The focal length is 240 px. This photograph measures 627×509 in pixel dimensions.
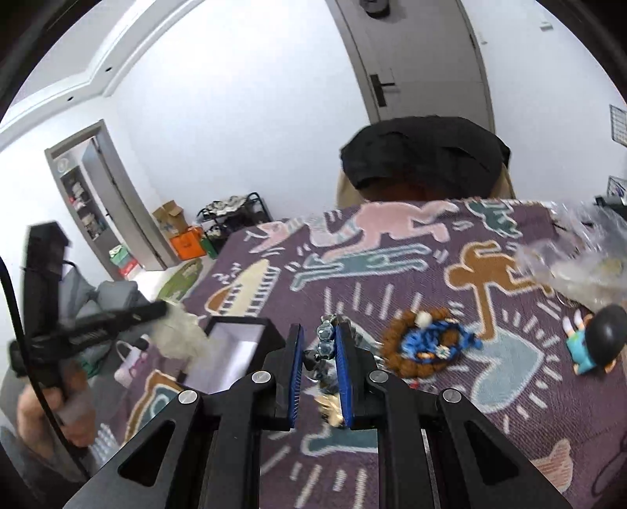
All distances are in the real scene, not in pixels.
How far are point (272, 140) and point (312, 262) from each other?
5.033 feet

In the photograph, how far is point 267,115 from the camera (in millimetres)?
1476

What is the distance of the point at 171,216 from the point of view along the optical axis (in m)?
2.202

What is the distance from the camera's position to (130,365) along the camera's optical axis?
1.090 m

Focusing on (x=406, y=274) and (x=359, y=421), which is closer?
(x=359, y=421)

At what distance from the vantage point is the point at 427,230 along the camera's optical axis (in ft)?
1.360

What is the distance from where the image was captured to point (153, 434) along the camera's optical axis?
0.046 meters

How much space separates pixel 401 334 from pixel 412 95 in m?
1.582

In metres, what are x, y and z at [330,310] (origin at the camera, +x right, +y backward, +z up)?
(0.018, -0.345, -0.059)

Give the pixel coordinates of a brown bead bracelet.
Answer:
(396,345)

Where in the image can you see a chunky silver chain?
(325, 345)

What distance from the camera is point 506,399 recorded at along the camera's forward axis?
0.161 meters

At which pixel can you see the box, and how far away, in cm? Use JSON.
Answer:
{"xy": [235, 352], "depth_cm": 32.6}

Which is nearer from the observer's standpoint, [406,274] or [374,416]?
[374,416]

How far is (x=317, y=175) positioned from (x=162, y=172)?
1.645 m

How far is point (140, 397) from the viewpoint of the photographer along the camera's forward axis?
0.284 metres

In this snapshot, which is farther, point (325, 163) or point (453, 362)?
point (325, 163)

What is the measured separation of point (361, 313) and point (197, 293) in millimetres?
360

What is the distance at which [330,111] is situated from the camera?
1.382m

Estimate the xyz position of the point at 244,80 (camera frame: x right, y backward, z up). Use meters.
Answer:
(-0.532, -1.294, 1.380)
